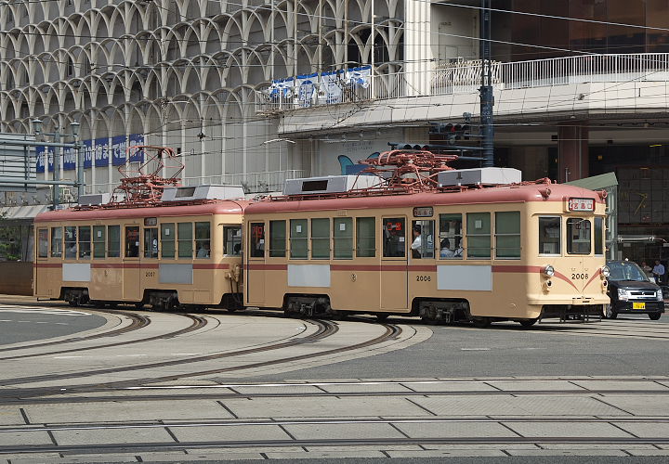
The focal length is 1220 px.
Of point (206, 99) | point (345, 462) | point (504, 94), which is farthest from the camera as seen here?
point (206, 99)

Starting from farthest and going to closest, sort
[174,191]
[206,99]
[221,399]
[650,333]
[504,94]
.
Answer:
1. [206,99]
2. [504,94]
3. [174,191]
4. [650,333]
5. [221,399]

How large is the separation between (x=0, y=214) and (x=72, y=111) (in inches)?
263

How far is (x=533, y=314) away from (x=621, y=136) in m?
23.7

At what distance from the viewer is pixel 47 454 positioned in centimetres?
899

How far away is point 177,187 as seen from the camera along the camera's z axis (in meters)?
29.7

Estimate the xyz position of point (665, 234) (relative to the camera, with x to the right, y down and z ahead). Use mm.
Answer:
(12278, 86, 45375)

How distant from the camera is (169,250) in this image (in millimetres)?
29047

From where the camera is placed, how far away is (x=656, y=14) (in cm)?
3978

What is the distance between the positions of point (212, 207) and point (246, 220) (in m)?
1.19

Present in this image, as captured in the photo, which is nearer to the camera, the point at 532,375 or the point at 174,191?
the point at 532,375

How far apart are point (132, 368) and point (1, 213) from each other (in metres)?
52.9

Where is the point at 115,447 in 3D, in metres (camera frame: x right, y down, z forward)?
(-1.66, 1.64, 9.28)

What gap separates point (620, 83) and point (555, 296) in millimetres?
18185

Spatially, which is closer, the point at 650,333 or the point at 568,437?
the point at 568,437

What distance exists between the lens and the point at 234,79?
54.0 meters

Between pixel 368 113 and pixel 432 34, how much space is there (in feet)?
12.0

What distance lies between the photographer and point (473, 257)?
2211cm

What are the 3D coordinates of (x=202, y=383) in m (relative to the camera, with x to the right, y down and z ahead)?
(-1.45, 1.66, 13.41)

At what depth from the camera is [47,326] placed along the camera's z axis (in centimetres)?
2353

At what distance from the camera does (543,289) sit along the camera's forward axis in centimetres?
2138

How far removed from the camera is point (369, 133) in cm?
4500

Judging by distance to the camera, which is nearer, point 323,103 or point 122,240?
point 122,240
